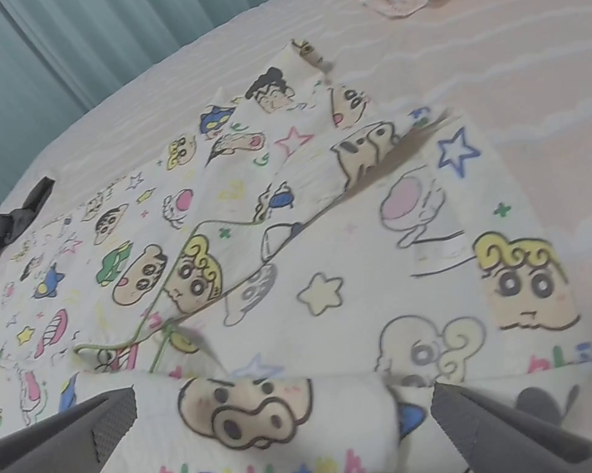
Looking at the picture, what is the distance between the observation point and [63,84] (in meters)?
1.353

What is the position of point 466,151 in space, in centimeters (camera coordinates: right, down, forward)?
(8.8, -4.3, 14.8)

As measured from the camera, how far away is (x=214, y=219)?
0.723 feet

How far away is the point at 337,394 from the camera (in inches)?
4.00

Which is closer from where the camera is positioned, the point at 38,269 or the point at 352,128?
the point at 352,128

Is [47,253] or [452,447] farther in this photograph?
[47,253]

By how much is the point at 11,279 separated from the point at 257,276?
0.464 metres

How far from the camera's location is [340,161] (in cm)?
17.7

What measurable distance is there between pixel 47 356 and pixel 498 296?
0.306 metres

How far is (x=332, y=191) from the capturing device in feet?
0.590

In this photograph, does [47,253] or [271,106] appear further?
[47,253]

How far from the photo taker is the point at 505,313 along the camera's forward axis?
10.6cm

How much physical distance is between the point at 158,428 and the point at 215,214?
0.149 meters

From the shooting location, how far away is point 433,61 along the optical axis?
0.818 ft

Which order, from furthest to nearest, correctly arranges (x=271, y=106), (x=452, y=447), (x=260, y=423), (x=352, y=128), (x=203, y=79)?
(x=203, y=79) > (x=271, y=106) > (x=352, y=128) > (x=260, y=423) > (x=452, y=447)

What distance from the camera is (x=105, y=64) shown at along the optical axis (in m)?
1.331

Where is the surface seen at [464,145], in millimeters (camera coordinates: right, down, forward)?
(88, -47, 150)

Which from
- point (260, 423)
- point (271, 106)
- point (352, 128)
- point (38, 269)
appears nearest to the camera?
point (260, 423)

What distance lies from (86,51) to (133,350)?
1.778m

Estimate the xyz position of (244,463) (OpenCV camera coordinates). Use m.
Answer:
(-0.017, 0.080, 0.095)

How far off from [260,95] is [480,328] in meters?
0.272

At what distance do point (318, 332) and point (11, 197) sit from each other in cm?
137.4

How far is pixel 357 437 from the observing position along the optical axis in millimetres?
91
